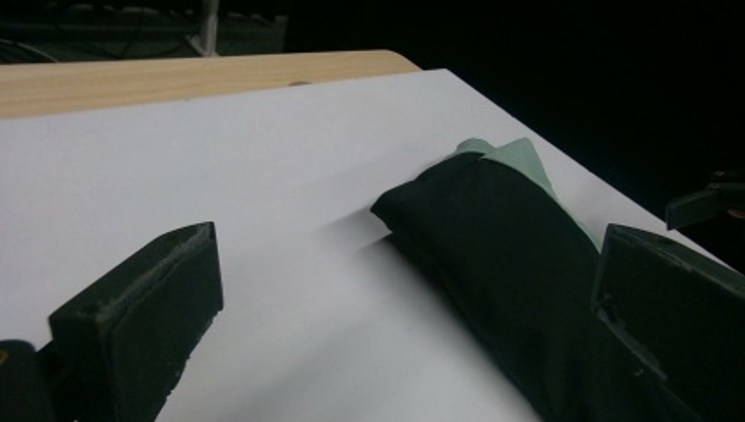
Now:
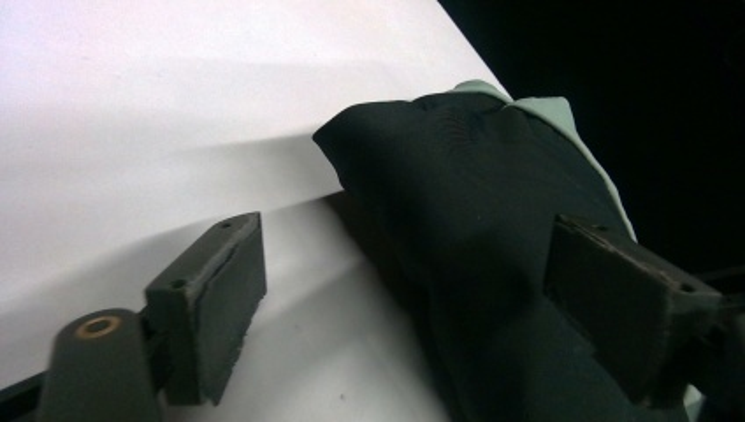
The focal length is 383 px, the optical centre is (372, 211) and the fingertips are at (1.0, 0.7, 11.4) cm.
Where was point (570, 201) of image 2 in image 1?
[524, 216]
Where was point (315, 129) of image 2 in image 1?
[370, 202]
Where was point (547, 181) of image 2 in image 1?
[499, 202]
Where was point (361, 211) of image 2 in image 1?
[405, 244]
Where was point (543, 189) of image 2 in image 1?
[497, 206]
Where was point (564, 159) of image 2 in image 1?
[513, 184]
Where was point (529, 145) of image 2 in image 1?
[490, 182]
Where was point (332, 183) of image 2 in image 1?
[385, 230]
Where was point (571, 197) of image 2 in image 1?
[524, 213]
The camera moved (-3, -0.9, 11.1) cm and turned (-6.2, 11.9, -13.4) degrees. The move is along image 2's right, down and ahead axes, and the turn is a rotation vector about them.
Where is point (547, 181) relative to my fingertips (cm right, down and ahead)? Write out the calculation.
Match in image 1: (499, 202)
Lens distortion: small
Without the rotation = (499, 202) rotated by (6.2, -11.9, 13.4) degrees = (420, 181)
Shift in x = 420 - 547 = -127 px
Pixels from centre = 420 - 372 = 48 px
Depth = (focal length · move right - pixels from centre · move ahead) / shift = (383 · (-3) - 48 · 11.1) / (-127) = (-1149 - 532.8) / (-127) = -1681.8 / (-127) = 13.2 cm
Right of the camera = (x - centre x) · depth / focal length = (547 - 372) · 13.2 / 383 = 6.0 cm
Down from the camera = (y - centre y) · depth / focal length = (181 - 211) · 13.2 / 383 = -1.0 cm
Offset = (right, down, depth) - fingertips = (6.0, -1.0, 13.2) - (1.0, 0.7, 11.4) = (5.0, -1.7, 1.8) cm
Between the fingers? no
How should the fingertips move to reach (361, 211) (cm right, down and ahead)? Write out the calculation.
Match in image 1: (405, 244)
Lens distortion: small
Without the rotation = (405, 244) rotated by (6.2, -11.9, 13.4) degrees = (322, 200)
Shift in x = 322 - 361 = -39 px
Pixels from centre = 322 - 372 = -50 px
Depth = (focal length · move right - pixels from centre · move ahead) / shift = (383 · (-3) - (-50) · 11.1) / (-39) = (-1149 - (-555)) / (-39) = -594 / (-39) = 15.2 cm
Right of the camera = (x - centre x) · depth / focal length = (361 - 372) · 15.2 / 383 = -0.4 cm
Down from the camera = (y - centre y) · depth / focal length = (211 - 211) · 15.2 / 383 = 0.0 cm
Offset = (right, down, depth) - fingertips = (-0.4, 0.0, 15.2) - (1.0, 0.7, 11.4) = (-1.4, -0.7, 3.8) cm
Between the fingers? no
